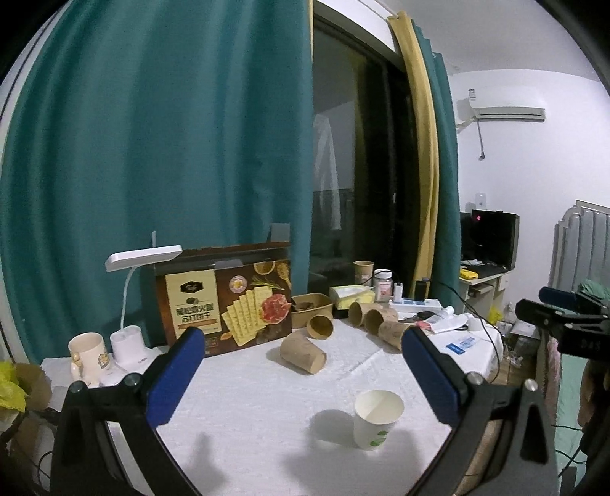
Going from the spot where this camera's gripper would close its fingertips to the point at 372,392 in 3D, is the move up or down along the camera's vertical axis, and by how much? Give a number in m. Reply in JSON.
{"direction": "down", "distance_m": 0.161}

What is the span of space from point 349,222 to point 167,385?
4.948 ft

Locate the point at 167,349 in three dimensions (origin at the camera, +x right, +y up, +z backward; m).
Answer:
(-0.352, -0.234, -0.509)

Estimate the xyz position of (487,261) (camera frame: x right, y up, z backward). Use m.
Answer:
(1.503, -0.010, -1.474)

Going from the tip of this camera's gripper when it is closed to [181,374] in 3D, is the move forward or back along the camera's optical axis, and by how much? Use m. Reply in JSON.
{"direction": "back", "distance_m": 0.051}

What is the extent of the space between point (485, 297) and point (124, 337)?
1947 mm

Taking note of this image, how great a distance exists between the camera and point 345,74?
1.290 meters

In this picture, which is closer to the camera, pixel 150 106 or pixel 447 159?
pixel 150 106

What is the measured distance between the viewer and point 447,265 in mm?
1099

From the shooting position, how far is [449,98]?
117.2 centimetres

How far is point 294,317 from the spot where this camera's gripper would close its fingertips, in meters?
0.541

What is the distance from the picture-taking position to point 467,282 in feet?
3.612

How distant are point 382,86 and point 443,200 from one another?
0.845 meters

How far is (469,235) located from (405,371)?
1634 mm

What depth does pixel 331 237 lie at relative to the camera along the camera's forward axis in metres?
1.589

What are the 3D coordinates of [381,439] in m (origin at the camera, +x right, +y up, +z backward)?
(0.111, -0.252, -0.245)

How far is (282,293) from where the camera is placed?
597mm

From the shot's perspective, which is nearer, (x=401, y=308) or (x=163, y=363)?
(x=163, y=363)

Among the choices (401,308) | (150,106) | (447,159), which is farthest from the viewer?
(447,159)

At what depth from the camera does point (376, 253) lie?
1387 millimetres

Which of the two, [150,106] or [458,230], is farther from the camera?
[458,230]

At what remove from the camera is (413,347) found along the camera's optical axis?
9.4 centimetres

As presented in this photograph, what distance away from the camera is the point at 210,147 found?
525 millimetres

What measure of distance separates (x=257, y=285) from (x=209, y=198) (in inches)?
10.15

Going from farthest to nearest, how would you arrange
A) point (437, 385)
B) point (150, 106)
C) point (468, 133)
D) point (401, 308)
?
point (468, 133), point (401, 308), point (150, 106), point (437, 385)

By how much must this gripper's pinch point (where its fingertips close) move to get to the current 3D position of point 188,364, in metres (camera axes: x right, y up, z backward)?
(-0.049, -0.011, 0.044)

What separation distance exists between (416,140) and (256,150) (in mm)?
967
